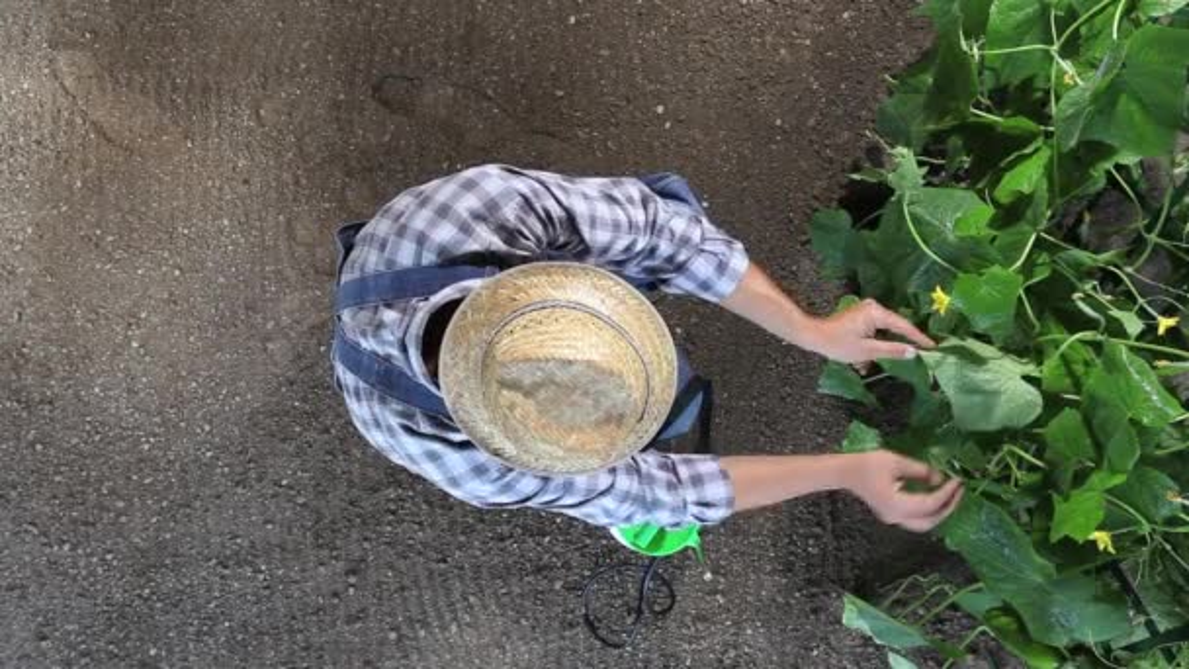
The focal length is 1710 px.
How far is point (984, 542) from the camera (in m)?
2.619
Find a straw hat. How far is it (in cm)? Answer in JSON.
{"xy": [558, 368], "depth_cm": 210.8}
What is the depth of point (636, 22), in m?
3.347
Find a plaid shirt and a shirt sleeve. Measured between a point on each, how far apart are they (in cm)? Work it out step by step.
Plaid shirt: pixel (523, 239), depth ~ 242.2 cm
Shirt sleeve: pixel (624, 231), depth ~ 249.6 cm
Gap across the image ~ 14.6 cm
Depth gap = 249.6 - 242.2 = 7.4 cm
Distance = sqrt(gap across the image**2 + depth gap**2) = sqrt(14.6**2 + 7.4**2) = 16.4 cm
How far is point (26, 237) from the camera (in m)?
3.574
